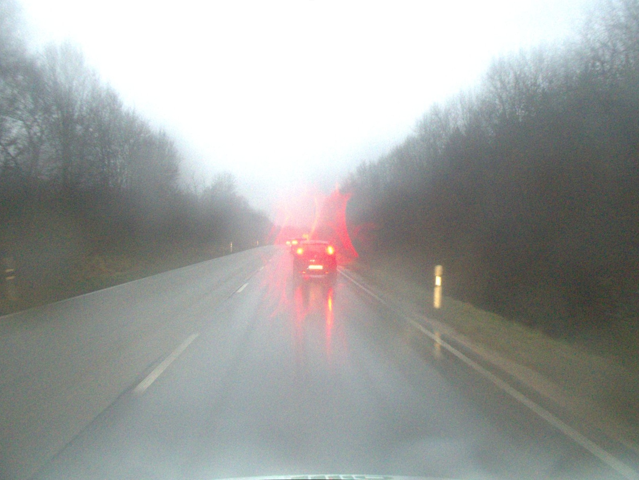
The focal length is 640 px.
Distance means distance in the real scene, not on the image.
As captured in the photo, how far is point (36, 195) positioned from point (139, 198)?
1956cm

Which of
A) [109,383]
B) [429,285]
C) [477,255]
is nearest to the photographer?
[109,383]

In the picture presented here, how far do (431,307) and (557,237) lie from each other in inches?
239

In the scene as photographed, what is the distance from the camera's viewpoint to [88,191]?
3194 centimetres

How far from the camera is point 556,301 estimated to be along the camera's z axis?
1904 cm

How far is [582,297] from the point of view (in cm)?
1849

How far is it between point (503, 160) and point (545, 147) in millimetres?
1495

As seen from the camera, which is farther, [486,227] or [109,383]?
[486,227]

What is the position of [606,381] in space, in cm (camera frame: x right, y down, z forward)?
(311, 145, 704)

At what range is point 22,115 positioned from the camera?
81.4 feet

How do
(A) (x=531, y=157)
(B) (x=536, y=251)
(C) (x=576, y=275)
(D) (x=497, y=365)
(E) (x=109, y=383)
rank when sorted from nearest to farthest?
(E) (x=109, y=383)
(D) (x=497, y=365)
(C) (x=576, y=275)
(B) (x=536, y=251)
(A) (x=531, y=157)

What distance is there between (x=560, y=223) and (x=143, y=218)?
31845 millimetres

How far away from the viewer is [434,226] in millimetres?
31019

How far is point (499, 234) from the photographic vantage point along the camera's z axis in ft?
80.2

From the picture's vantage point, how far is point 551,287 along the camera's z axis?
64.2 feet

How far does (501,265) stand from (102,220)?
74.1 ft

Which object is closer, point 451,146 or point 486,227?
point 486,227

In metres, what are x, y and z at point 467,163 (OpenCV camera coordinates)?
(7.09, -3.49, 31.10)

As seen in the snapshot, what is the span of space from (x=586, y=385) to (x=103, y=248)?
29719 mm

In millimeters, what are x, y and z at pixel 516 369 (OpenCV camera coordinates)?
(2426, 1506, 7975)

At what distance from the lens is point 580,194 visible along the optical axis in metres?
19.2

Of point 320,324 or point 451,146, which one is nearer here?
point 320,324

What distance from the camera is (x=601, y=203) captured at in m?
18.9
